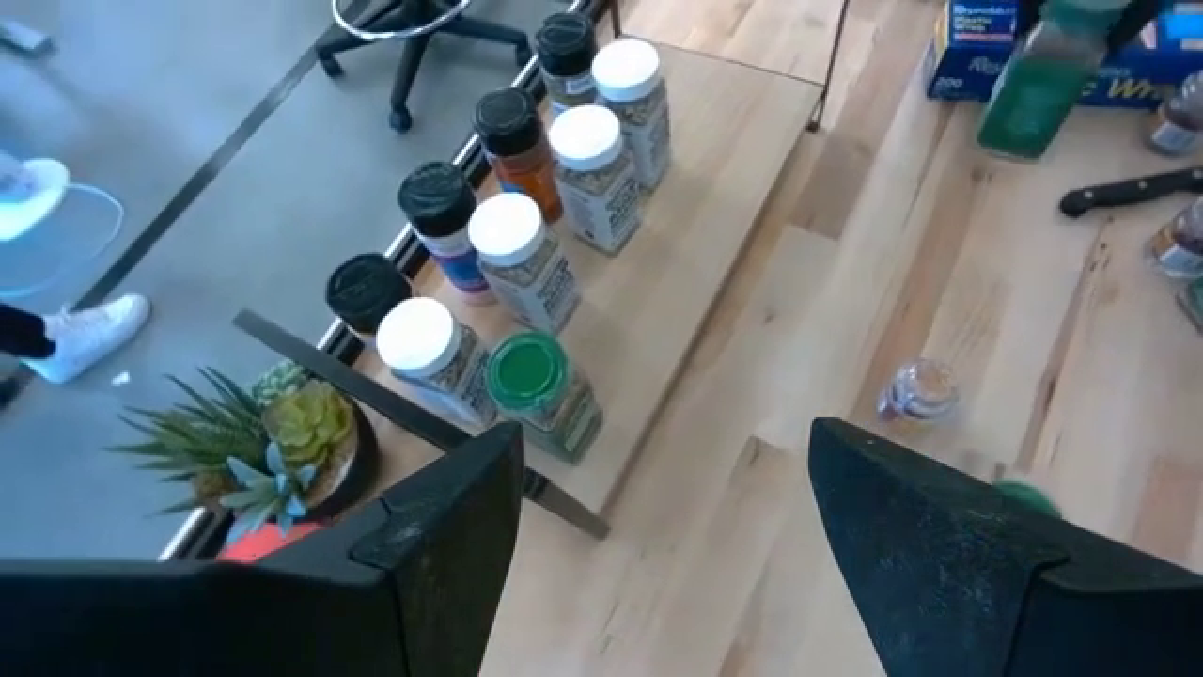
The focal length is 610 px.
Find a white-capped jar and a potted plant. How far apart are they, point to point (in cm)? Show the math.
White-capped jar: pixel (594, 168), depth: about 37.8 cm
Potted plant: pixel (269, 448), depth: about 38.5 cm
Offset across the image: about 27.2 cm
Depth offset = 38.5 - 37.8 = 0.7 cm
Distance = sqrt(offset across the image^2 + depth offset^2) = sqrt(27.2^2 + 0.7^2) = 27.2 cm
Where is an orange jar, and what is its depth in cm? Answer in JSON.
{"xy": [508, 123], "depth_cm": 39.4}
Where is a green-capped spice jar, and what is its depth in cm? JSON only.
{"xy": [540, 392], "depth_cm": 31.1}
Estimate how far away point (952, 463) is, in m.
0.409
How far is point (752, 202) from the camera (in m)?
0.467
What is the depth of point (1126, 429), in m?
0.402
